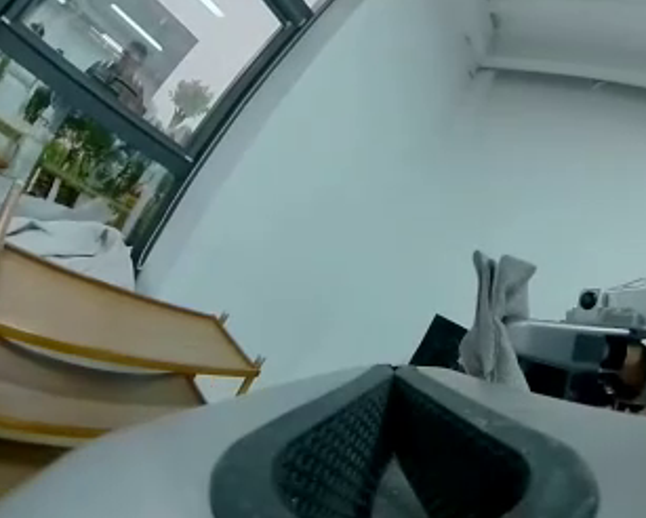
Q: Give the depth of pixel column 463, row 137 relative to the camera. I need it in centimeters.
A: Roughly 169.2 cm.
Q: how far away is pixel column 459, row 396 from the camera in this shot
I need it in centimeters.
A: Roughly 8.8 cm.
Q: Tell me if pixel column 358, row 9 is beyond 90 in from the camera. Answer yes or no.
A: No.
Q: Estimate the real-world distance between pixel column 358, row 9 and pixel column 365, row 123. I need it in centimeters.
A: Roughly 49.3 cm.
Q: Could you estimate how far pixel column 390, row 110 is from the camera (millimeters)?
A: Roughly 1404 mm.
